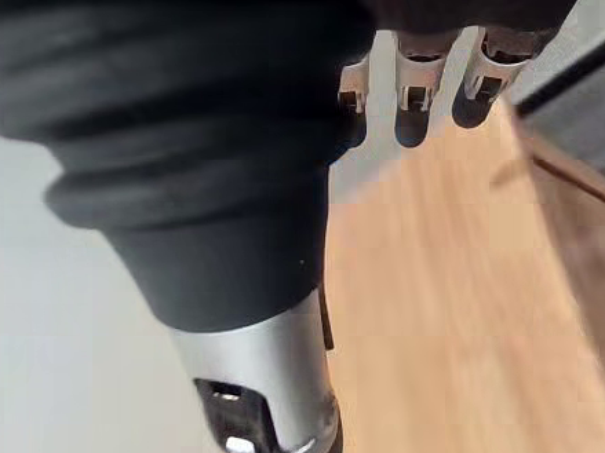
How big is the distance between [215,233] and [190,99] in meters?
0.017

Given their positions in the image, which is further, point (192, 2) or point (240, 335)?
point (240, 335)

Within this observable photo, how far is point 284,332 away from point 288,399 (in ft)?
0.047

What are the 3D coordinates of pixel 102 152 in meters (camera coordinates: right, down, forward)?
(-0.024, -0.009, 0.053)

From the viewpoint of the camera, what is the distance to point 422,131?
0.163 metres

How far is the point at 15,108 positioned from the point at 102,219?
1.5cm

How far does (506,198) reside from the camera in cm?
30.2

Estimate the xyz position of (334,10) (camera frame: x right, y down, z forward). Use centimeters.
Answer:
(0.4, -2.8, 5.5)

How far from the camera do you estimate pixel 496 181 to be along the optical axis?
31.0 centimetres

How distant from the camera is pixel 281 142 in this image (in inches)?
2.20

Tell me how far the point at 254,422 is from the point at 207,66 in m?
0.058

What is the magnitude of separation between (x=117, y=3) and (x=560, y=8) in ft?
0.271

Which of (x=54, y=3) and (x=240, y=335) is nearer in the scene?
(x=54, y=3)

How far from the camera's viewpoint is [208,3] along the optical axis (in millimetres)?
46

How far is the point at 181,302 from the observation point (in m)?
0.064

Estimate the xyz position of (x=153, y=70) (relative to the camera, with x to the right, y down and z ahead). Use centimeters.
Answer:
(-1.6, -1.7, 4.8)

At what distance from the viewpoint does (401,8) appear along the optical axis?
0.076 m

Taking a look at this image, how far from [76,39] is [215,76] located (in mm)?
14

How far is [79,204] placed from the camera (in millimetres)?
56

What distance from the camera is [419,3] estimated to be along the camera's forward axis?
7.5 cm
